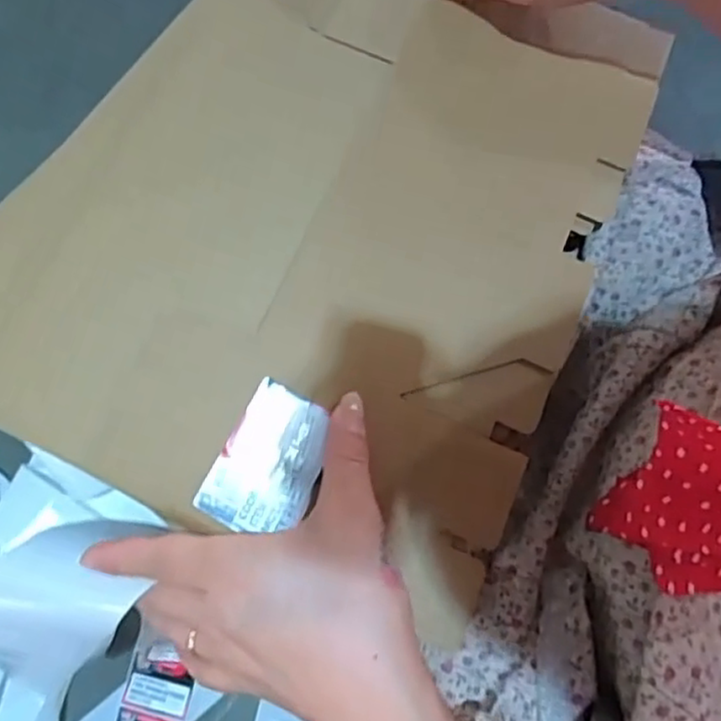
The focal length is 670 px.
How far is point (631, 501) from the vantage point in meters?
0.309

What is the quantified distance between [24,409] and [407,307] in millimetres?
211

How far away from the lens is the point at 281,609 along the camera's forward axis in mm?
284

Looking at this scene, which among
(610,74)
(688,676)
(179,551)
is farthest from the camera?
(610,74)

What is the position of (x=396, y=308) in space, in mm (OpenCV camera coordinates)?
(20, -31, 382)

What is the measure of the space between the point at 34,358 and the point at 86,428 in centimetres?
5.0

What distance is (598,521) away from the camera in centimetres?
35.0

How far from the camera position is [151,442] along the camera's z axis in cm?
35.0

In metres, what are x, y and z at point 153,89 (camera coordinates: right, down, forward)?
(-0.127, -0.166, 0.384)

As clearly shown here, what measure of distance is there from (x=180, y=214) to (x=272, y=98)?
0.301 feet

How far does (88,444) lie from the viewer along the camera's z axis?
1.127 feet

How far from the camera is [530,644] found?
0.365 m

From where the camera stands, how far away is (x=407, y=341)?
1.164ft

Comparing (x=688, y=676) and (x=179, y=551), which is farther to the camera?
(x=179, y=551)

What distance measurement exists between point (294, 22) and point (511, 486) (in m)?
0.308

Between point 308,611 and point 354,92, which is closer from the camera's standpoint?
point 308,611

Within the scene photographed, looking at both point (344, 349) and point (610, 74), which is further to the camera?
point (610, 74)

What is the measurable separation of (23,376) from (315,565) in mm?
185

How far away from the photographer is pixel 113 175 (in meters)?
0.379

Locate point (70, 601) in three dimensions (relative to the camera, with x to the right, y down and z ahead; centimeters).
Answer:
(-14.6, 11.9, 34.9)

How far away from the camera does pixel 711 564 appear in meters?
0.265

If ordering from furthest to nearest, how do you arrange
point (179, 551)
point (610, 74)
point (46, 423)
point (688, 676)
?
1. point (610, 74)
2. point (46, 423)
3. point (179, 551)
4. point (688, 676)

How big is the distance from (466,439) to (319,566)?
101 mm
